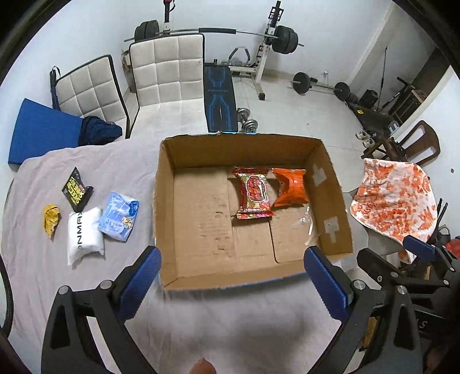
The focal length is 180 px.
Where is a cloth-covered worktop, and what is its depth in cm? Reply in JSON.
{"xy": [126, 166], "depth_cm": 38.6}
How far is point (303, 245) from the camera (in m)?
0.367
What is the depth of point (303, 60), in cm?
167.9
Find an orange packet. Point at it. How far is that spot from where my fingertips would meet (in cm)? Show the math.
Where the fingertips would meet: at (231, 241), depth ≈ 13.1 cm
Orange packet: at (290, 187), depth ≈ 35.8 cm
Forward = object depth - fingertip depth = 35.8 - 13.1 = 22.7 cm
Right of the fingertips ≈ 12.4 cm
Down from the fingertips ≈ -5.0 cm
Total distance = √(forward² + right² + down²) = √(22.7² + 12.4² + (-5.0)²) = 26.3 cm
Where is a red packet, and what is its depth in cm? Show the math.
Pixel: (253, 192)
Edge pixels: (251, 167), (255, 218)
Span in pixels = √((255 - 251)² + (218 - 167)²) = 51 px
Physical span ≈ 11.3 cm
Depth = focal length × physical span / span in pixels = 180 × 11.3 / 51 = 39.9 cm
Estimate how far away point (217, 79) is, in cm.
143.3
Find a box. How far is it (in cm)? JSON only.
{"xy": [169, 218], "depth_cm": 32.1}
